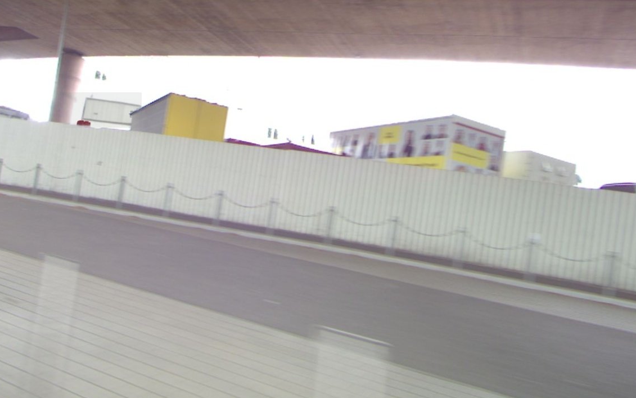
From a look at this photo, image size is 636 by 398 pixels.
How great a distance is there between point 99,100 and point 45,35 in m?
36.9

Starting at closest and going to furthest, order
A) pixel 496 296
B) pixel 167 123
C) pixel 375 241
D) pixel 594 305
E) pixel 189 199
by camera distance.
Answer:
pixel 496 296 → pixel 594 305 → pixel 375 241 → pixel 189 199 → pixel 167 123

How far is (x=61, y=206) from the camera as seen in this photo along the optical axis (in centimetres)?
1487

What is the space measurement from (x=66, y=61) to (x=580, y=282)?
36044 mm

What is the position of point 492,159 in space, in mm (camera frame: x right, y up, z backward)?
(5774, 1280, -19348)

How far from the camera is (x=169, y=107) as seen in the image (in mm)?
21370

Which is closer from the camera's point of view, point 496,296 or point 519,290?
point 496,296

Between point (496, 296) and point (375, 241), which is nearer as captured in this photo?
point (496, 296)

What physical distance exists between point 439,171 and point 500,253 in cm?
281

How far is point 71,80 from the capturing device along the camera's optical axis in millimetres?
38833

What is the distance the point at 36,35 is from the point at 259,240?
103 feet

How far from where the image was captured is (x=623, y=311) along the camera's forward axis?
1134cm

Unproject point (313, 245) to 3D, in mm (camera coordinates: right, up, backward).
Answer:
(-133, -1085, -13487)

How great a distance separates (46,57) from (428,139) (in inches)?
1423

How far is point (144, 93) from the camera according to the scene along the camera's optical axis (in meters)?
71.5

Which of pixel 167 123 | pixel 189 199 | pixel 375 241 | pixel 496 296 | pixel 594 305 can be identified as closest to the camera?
pixel 496 296

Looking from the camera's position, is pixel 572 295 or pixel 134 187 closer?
pixel 572 295

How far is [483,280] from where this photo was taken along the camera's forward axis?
1251 centimetres

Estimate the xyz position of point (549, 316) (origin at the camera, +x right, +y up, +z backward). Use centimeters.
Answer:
(371, -182, -949)

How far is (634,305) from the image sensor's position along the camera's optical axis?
1192cm

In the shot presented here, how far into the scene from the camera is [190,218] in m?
17.0

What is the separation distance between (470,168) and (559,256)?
13.0 ft

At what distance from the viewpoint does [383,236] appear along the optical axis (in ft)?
56.7
